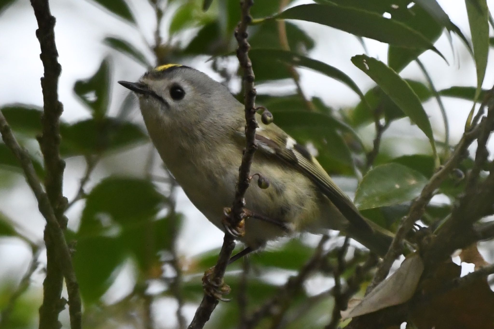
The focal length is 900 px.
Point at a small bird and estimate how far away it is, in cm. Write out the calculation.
Position in the image: (217, 153)
Edge pixels: (118, 82), (383, 253)
Apparent size = sqrt((383 - 118)^2 + (253 - 82)^2) = 315 px
Actual size ≈ 9.3 cm
Distance = focal length * actual size / apparent size = 900 * 9.3 / 315 = 26.6 cm
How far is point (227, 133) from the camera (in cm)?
25.8
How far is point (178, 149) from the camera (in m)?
0.26
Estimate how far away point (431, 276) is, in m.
0.20
